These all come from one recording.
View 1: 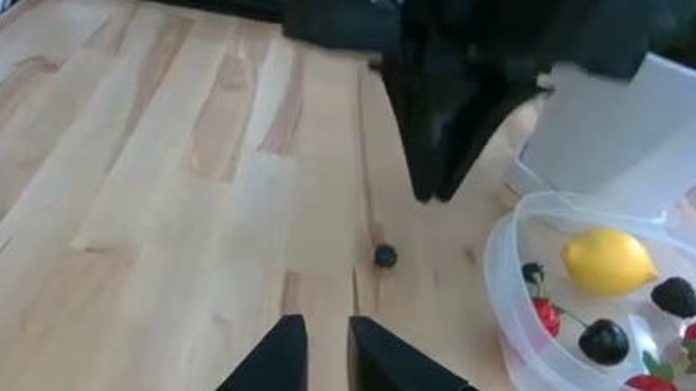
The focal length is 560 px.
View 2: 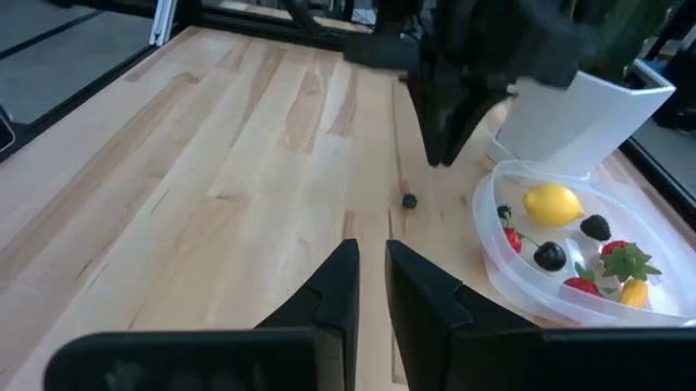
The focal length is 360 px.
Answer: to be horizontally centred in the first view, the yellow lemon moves left.
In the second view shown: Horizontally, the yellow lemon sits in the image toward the right.
